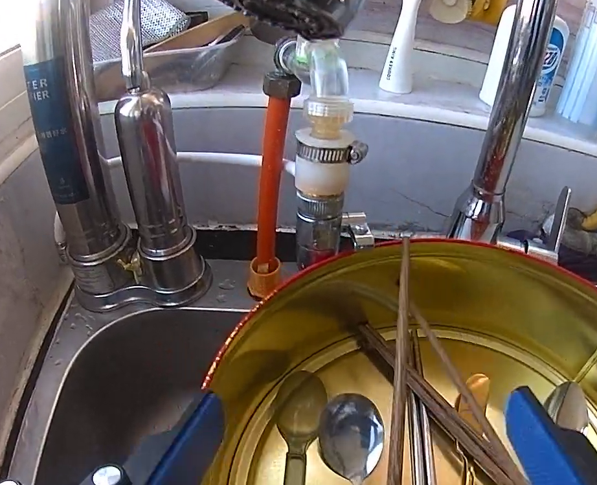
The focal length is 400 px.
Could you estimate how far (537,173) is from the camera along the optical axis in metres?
0.397

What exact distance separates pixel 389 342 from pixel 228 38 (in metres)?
0.325

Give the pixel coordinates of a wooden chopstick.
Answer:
[393,480]

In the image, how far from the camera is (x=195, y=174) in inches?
16.74

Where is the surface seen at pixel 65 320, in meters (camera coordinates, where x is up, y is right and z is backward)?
(-0.069, -0.238, -0.345)

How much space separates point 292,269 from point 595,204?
39.9 cm

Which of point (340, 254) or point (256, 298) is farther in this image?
point (256, 298)

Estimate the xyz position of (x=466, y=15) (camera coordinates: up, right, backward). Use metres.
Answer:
(0.264, 0.175, -0.369)

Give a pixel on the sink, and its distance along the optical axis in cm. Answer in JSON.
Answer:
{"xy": [110, 370], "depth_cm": 29.9}

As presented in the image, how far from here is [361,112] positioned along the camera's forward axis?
1.245ft

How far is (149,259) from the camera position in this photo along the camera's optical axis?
0.336 m

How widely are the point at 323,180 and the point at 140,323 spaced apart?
23.6cm

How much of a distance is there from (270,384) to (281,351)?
25mm

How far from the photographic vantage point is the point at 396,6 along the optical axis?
0.428 metres

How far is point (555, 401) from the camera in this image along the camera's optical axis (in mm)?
203

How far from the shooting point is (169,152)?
298mm

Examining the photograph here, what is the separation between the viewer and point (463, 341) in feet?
0.880

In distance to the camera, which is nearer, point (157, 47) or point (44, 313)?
point (44, 313)

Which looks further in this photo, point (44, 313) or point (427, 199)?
point (427, 199)
